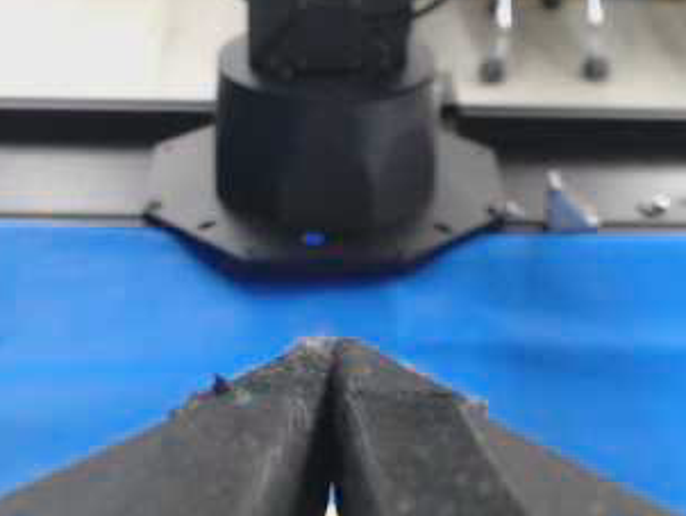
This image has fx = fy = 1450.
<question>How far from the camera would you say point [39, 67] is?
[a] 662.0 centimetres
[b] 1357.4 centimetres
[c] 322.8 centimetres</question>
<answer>[c]</answer>
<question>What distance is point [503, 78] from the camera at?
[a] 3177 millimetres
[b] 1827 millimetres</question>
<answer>[a]</answer>
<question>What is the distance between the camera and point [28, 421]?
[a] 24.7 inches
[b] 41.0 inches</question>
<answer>[a]</answer>
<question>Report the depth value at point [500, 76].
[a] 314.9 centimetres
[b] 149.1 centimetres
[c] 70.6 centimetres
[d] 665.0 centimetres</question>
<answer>[a]</answer>
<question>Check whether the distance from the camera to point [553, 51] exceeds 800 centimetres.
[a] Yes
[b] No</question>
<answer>[b]</answer>
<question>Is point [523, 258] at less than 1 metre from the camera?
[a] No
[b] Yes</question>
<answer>[b]</answer>
